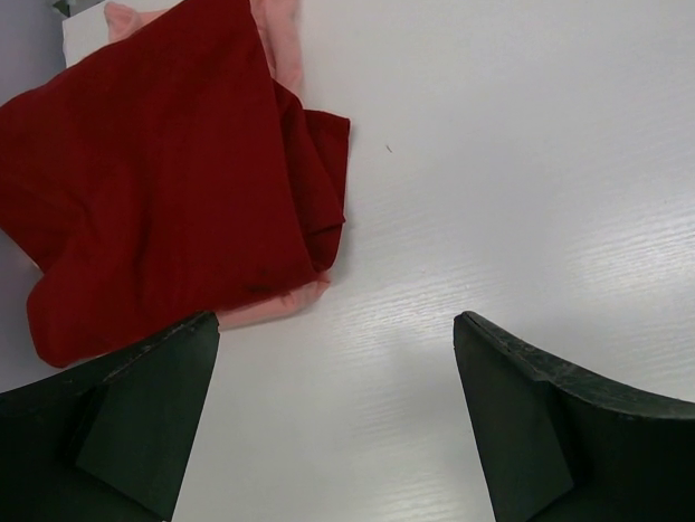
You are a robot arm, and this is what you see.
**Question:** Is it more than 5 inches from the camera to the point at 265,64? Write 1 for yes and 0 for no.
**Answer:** 1

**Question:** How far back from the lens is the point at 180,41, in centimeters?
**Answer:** 28.8 centimeters.

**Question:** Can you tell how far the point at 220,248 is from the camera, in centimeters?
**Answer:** 27.9 centimeters.

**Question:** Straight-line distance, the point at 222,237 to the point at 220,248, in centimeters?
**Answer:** 0.7 centimeters.

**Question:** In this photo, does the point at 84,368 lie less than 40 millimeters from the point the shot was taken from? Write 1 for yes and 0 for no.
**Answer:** 0

